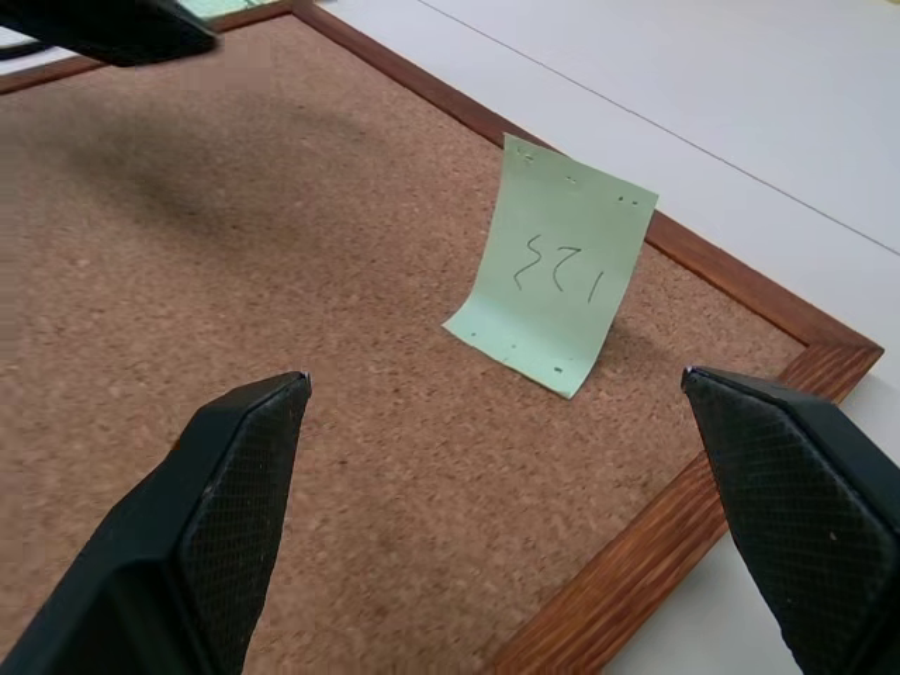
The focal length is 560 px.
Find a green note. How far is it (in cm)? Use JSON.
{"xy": [570, 224], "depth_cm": 16.8}
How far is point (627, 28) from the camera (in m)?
0.380
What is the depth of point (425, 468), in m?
0.160
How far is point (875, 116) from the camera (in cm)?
32.2
